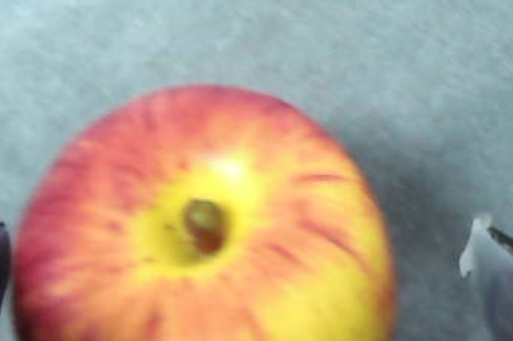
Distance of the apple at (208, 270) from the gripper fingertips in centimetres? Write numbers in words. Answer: three centimetres
